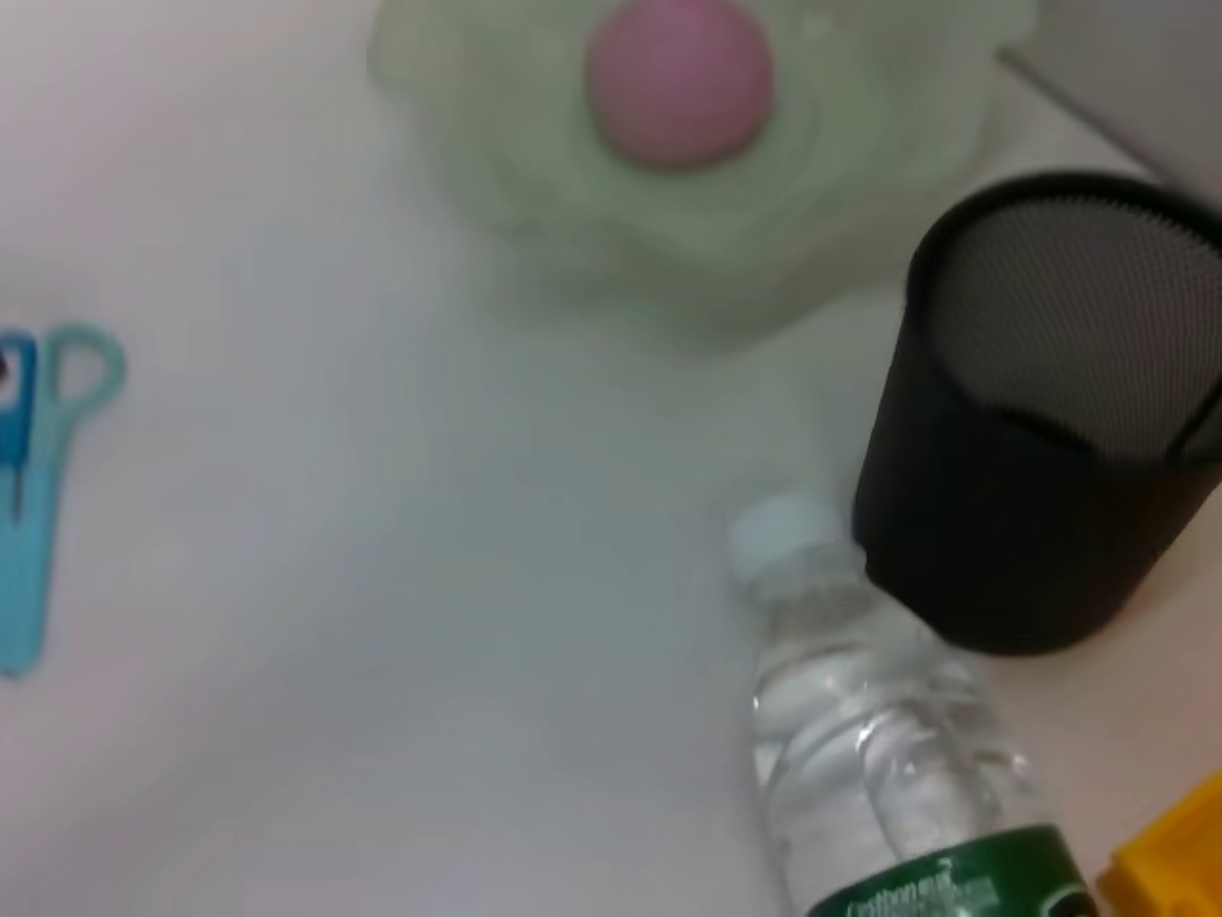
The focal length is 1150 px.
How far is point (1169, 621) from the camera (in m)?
0.32
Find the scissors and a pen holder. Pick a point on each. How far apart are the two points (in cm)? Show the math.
Scissors: pixel (29, 480), depth: about 35.3 cm
Pen holder: pixel (1053, 421), depth: about 33.4 cm
Gap in the image plane: about 30.3 cm
Depth gap = 35.3 - 33.4 = 1.9 cm
Total distance = sqrt(gap in the image plane^2 + depth gap^2) = sqrt(30.3^2 + 1.9^2) = 30.4 cm
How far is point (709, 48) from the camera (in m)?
0.39
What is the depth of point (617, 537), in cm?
34.1
